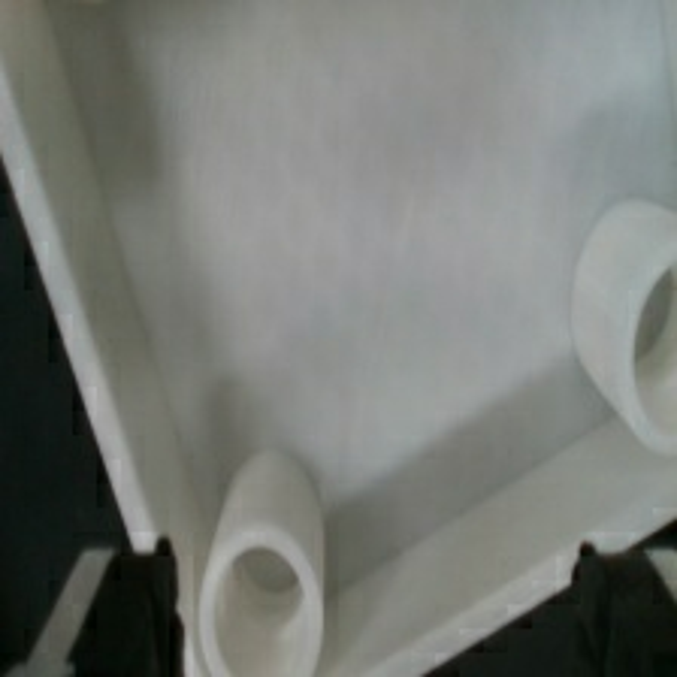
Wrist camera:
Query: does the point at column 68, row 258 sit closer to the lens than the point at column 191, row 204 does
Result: Yes.
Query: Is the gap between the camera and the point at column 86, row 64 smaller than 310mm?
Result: Yes.
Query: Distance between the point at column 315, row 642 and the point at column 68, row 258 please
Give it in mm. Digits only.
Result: 84
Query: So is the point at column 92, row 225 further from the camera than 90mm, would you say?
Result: Yes.
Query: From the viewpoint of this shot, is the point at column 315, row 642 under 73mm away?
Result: No.
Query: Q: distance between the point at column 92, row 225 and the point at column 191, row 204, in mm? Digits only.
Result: 26
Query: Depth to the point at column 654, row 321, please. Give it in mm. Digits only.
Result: 141
